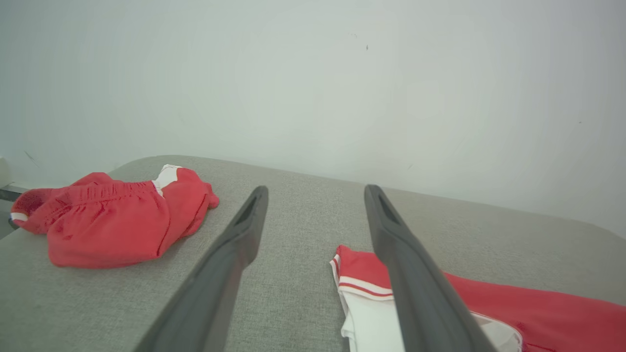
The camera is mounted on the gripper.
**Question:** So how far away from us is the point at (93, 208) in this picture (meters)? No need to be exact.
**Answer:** 0.22 m

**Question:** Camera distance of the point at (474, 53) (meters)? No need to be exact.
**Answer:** 0.49 m

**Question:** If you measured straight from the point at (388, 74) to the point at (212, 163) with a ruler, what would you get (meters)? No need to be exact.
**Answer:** 0.41 m

